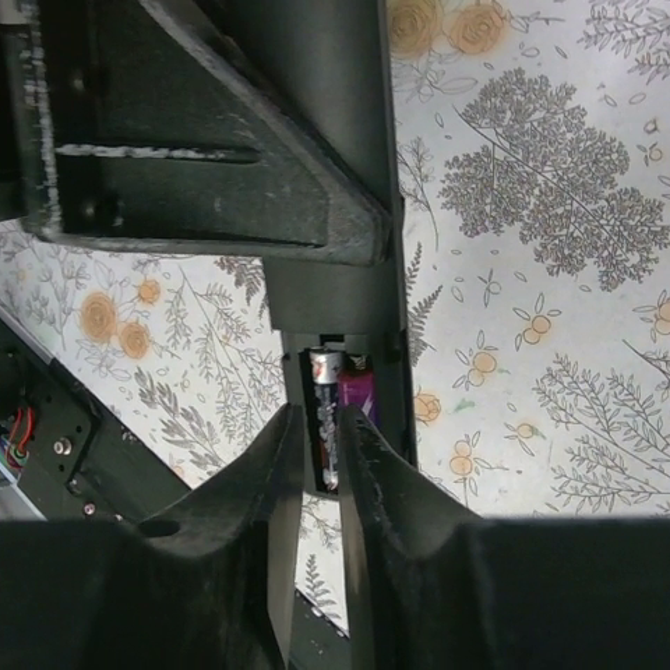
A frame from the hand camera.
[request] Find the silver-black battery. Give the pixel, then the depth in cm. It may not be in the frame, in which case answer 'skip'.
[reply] x=324, y=412, 17.1 cm
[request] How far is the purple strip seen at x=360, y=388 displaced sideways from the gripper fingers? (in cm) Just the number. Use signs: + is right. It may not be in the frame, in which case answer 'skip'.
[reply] 1.1
